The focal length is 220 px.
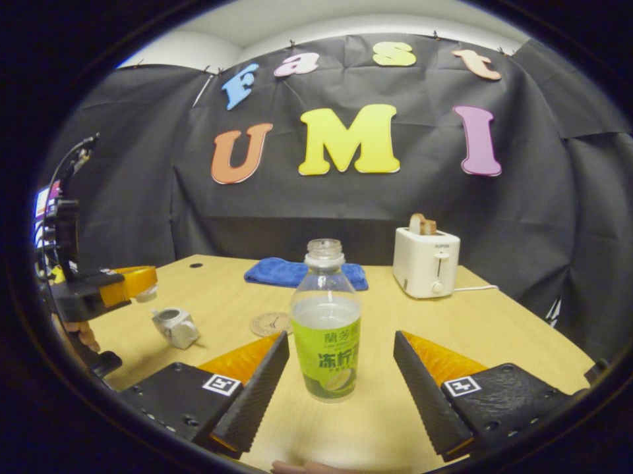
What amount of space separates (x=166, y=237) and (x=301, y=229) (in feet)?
2.561

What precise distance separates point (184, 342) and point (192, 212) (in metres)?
0.872

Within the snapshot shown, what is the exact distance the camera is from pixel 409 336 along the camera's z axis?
0.391 feet

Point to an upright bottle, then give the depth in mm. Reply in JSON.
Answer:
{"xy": [326, 329], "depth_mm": 143}

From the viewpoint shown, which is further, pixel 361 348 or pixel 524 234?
pixel 524 234

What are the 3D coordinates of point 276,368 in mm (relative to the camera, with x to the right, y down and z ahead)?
(-28, 92, 107)

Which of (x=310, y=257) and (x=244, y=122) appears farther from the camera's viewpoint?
(x=244, y=122)

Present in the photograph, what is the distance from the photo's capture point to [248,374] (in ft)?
0.273

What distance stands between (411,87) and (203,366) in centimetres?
97.8

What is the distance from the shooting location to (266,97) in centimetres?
78.8

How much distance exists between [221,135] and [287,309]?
3.131ft

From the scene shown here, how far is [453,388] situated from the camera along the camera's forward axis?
5.1 centimetres

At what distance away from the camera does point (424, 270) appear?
413 mm

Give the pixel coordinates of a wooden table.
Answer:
[514, 329]

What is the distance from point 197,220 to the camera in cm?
94.1

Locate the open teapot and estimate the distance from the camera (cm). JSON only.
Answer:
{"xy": [175, 326], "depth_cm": 24.2}

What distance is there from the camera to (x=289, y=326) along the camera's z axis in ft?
1.137

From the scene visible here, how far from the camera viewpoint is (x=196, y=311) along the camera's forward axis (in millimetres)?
392

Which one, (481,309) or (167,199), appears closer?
(481,309)

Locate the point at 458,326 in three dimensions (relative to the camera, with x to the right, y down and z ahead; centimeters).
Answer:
(25.1, 18.6, 28.7)
